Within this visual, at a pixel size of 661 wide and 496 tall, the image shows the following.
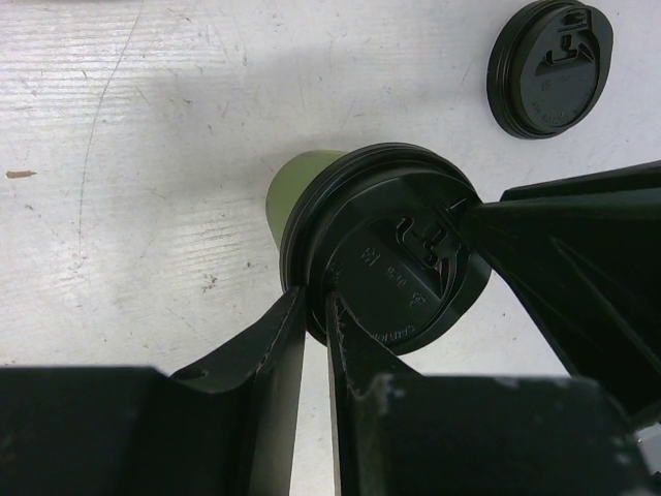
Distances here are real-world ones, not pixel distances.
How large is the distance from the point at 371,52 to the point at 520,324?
0.273m

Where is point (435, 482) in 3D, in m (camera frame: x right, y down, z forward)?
(0.008, 0.016, 0.028)

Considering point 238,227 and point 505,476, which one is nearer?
point 505,476

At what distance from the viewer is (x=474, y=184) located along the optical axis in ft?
0.985

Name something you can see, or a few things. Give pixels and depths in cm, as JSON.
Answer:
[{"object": "loose black plastic lid", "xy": [549, 67], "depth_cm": 26.6}]

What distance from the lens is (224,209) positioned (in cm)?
24.2

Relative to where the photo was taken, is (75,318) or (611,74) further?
(611,74)

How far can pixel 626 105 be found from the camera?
32.6 cm

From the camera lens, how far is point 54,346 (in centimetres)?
23.5

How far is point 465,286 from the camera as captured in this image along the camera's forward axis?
0.165 m

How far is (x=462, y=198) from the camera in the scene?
15.1cm

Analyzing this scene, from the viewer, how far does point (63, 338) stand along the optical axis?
0.770ft

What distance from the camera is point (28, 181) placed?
20.3 cm

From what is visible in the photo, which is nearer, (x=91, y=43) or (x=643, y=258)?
(x=643, y=258)

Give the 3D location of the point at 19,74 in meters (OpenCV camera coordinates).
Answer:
(-0.144, -0.083, 0.187)

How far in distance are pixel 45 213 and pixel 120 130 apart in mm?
58

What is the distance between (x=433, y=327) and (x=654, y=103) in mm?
323

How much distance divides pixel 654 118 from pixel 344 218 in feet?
1.159
